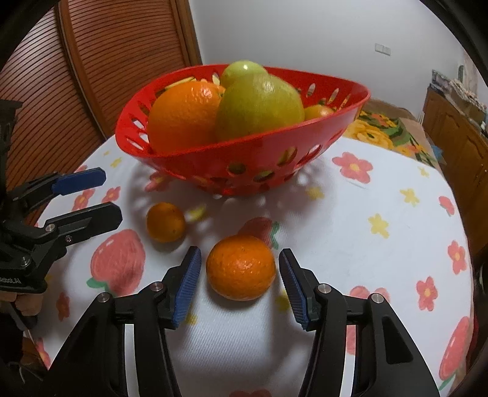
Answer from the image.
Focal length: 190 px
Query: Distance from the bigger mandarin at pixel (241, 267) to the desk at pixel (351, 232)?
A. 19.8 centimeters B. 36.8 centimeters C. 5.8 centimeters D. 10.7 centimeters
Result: D. 10.7 centimeters
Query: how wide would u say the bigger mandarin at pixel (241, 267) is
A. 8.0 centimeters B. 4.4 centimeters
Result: B. 4.4 centimeters
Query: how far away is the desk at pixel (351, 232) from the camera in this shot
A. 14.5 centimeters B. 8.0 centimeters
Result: A. 14.5 centimeters
